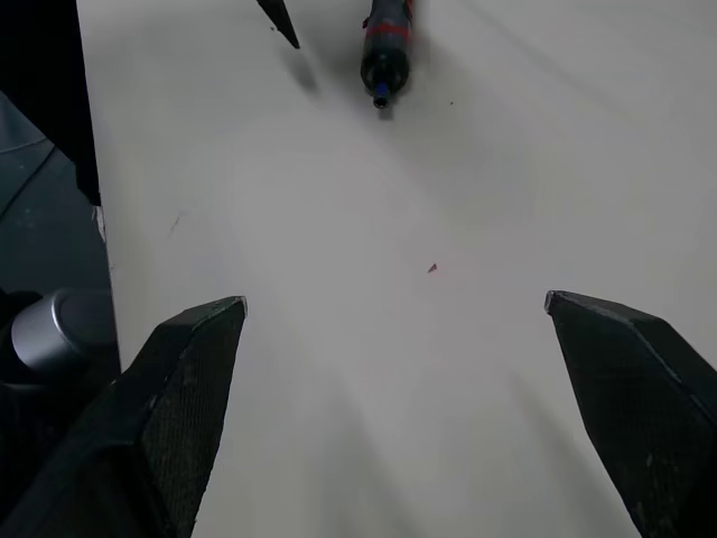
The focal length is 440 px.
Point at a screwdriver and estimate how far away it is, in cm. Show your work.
Pixel: (387, 45)
Endpoints: (362, 52), (410, 55)
Span in the image = sqrt((410 - 362)**2 + (55 - 52)**2) = 48 px
Real span ~ 3.2 cm
Distance = focal length * real span / span in the image = 440 * 3.2 / 48 = 29.3 cm
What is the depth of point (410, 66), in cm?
29.4
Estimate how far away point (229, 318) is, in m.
0.09
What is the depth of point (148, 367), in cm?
6.5
